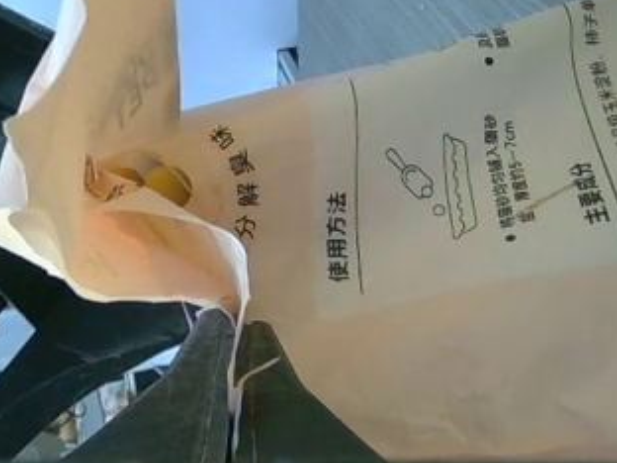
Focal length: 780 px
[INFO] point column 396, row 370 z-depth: 15.8cm.
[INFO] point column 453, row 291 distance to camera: 16.4cm.
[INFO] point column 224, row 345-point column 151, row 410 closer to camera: Point column 151, row 410.
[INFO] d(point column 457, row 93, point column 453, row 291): 5.4cm.
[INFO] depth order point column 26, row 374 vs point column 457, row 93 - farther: Point column 26, row 374.
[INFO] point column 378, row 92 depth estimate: 19.1cm.
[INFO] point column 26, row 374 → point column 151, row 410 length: 18.0cm.
